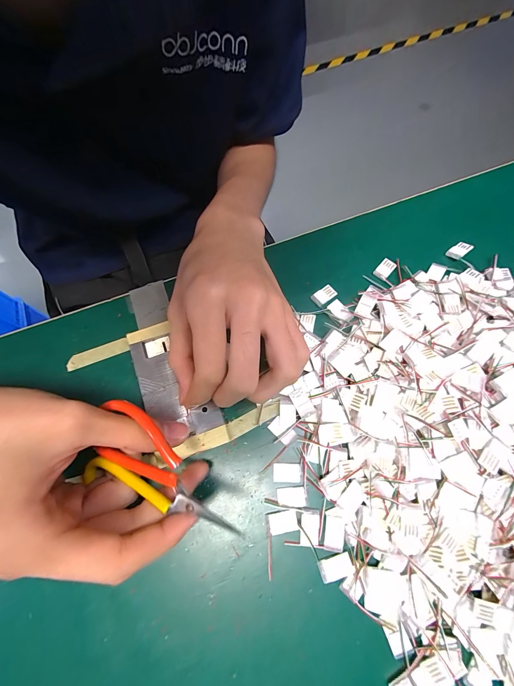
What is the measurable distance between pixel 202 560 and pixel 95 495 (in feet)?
0.254

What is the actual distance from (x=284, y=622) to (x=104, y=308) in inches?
9.79

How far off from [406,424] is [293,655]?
0.148 metres

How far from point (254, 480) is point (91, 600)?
4.67 inches

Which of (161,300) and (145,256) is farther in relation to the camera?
(145,256)

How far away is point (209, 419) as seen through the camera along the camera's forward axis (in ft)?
0.635

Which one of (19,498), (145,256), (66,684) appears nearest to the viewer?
(19,498)

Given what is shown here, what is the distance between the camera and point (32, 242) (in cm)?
38.6

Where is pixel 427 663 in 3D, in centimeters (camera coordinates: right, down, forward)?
(9.4, 17.7, 15.4)

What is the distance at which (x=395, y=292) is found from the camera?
21.8cm

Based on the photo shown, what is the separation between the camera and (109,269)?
1.305ft

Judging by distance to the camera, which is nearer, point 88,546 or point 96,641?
point 88,546

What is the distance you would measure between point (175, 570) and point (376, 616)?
0.401ft

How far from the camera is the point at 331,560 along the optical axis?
172 millimetres

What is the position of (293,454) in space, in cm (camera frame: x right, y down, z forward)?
(2.5, 7.7, 19.3)

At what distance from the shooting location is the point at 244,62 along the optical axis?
9.75 inches

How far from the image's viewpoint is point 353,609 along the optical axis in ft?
0.544

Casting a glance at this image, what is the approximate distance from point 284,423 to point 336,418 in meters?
0.036

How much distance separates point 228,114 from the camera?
11.14 inches

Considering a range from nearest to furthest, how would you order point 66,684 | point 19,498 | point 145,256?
1. point 19,498
2. point 66,684
3. point 145,256

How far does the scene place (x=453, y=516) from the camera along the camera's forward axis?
164mm

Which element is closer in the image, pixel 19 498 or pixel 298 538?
pixel 19 498

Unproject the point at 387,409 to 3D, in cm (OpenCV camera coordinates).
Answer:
(8.6, 4.4, 18.4)
